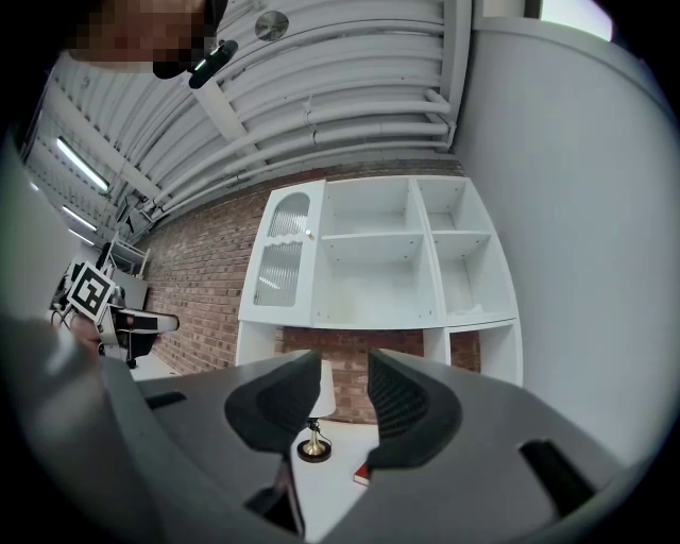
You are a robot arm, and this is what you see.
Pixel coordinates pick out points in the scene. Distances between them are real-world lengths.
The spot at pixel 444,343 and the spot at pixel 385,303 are 32.9 cm apart.
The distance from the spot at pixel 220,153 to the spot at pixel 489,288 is 204.7 cm.
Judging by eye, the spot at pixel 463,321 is 40.4 cm from the camera.
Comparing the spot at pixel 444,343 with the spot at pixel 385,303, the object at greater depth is the spot at pixel 385,303.
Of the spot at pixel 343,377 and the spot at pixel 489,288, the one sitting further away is the spot at pixel 343,377.
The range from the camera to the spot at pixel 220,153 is 100.9 cm.
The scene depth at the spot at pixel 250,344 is 55.8 cm.
